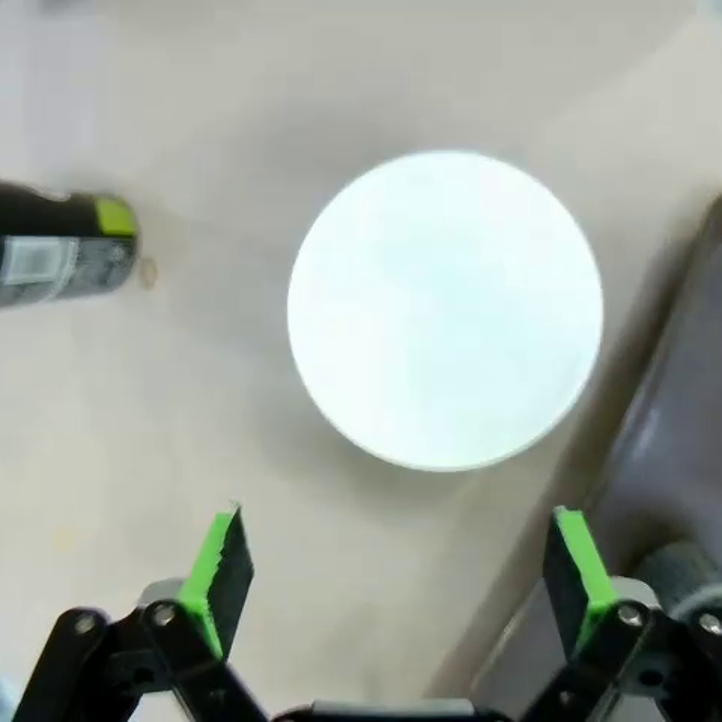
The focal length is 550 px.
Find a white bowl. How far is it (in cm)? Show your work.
Location: (445, 309)
Opposite edges: (445, 152), (445, 470)
Apparent span = 470 - 152 = 318 px
True span: about 11.6 cm
Distance from the camera = focal length * true span / apparent span = 550 * 11.6 / 318 = 20.1 cm
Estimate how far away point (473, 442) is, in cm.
20.1
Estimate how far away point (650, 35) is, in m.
0.21
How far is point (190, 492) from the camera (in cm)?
27.0
